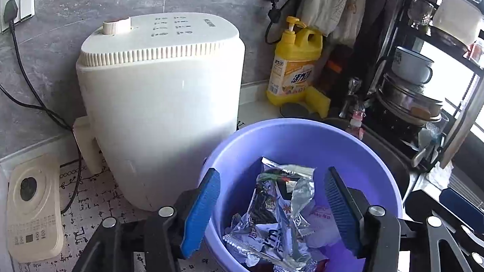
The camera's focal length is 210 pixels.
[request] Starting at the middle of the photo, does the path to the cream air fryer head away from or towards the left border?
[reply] Towards
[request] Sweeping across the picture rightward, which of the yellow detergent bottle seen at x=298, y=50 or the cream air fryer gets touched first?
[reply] The cream air fryer
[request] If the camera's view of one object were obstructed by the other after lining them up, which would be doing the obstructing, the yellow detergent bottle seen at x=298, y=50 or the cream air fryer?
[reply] The cream air fryer
